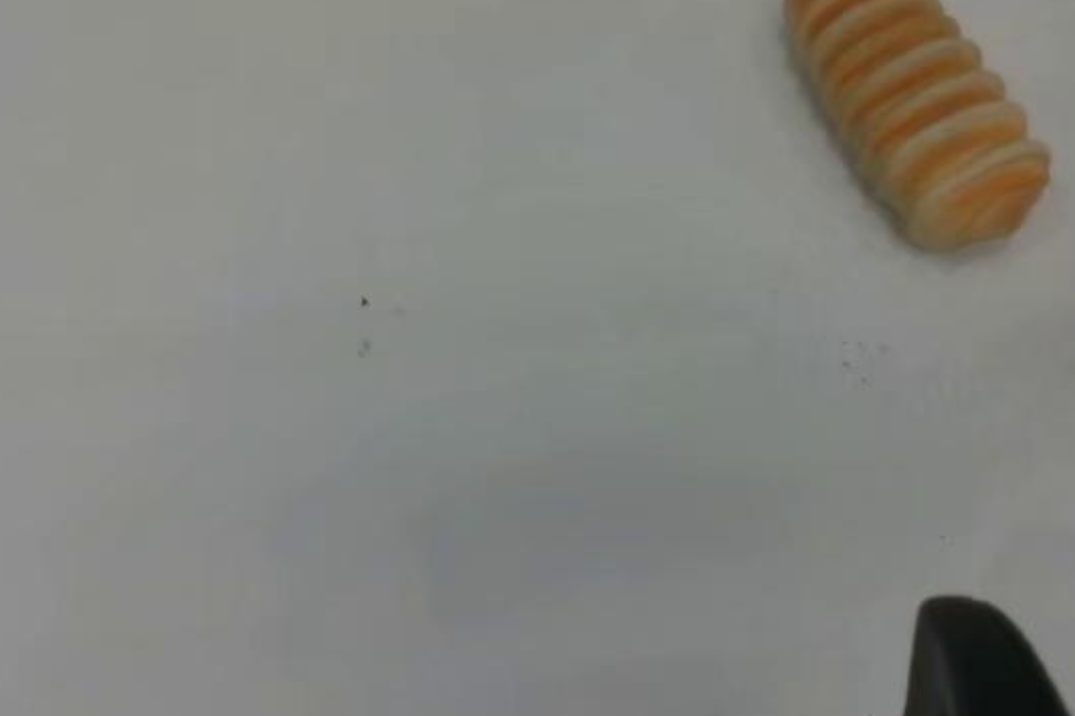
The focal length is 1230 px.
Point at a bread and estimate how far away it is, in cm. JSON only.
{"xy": [928, 122], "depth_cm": 47.9}
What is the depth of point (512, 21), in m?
0.562
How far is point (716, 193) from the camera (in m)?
0.516
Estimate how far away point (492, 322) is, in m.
0.493
